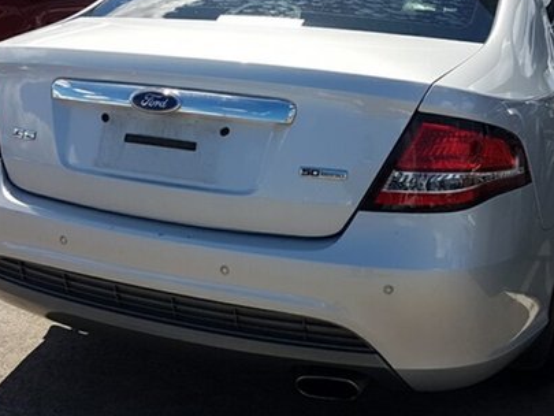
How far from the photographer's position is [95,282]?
2600 mm

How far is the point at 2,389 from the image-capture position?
3157 mm

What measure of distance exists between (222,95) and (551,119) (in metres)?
1.00

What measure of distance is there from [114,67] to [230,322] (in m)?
0.77

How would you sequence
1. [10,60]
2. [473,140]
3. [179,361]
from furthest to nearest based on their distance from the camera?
[179,361], [10,60], [473,140]

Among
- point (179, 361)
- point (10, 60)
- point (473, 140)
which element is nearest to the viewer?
point (473, 140)

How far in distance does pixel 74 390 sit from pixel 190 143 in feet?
3.86

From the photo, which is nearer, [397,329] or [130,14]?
[397,329]

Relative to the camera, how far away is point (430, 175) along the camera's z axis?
228 cm

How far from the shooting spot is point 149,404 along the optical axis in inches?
121

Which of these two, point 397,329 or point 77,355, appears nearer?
point 397,329

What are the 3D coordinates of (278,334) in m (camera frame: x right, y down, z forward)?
(0.00, 0.33, 2.40)

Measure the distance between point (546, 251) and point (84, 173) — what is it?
1330 mm

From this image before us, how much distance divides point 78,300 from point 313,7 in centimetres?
117

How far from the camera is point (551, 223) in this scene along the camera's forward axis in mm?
2634

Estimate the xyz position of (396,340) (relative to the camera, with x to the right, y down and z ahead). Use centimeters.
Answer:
(30, 33, 233)

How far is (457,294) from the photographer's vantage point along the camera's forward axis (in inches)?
90.1

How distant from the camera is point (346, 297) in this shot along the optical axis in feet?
7.48

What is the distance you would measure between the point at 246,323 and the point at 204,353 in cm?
15

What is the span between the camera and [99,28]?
293 centimetres

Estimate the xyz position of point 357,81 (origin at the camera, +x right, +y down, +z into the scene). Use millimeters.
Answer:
(204, -320, 2302)

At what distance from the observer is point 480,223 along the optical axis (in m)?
2.30
